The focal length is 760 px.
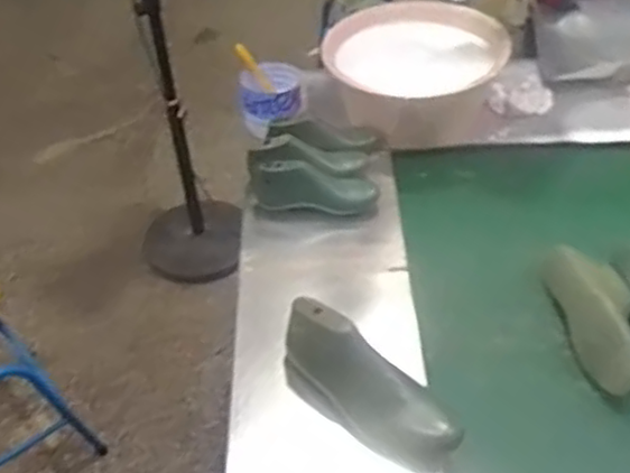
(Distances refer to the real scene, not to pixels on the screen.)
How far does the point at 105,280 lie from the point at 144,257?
13.0cm

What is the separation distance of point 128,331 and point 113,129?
101.7 centimetres

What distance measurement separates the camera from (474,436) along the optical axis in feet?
2.85

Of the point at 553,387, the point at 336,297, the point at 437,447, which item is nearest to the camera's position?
the point at 437,447

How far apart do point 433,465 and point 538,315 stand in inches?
12.28

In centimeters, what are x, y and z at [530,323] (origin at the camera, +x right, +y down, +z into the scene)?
(29.8, 12.1, 105.5)

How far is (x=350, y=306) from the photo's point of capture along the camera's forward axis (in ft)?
3.46

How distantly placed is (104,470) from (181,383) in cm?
28.5

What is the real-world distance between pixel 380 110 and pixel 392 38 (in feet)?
0.61

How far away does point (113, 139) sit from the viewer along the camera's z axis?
106.57 inches

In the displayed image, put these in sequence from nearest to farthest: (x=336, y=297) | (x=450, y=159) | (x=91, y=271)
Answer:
(x=336, y=297) < (x=450, y=159) < (x=91, y=271)

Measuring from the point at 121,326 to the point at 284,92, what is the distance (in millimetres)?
987

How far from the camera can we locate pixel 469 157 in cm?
134.6

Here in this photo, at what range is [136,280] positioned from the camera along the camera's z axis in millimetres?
2161

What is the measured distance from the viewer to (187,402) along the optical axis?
183.3cm

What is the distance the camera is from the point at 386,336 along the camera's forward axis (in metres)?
1.01

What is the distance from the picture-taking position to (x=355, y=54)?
53.69 inches

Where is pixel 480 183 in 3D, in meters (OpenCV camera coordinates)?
(0.294, -0.094, 1.366)

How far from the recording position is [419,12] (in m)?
1.42

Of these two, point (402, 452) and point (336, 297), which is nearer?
point (402, 452)

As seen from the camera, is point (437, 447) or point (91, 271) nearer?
point (437, 447)

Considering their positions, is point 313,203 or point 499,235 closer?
point 313,203

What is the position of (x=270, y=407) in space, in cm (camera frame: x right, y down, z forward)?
(-5.5, 21.1, 92.7)
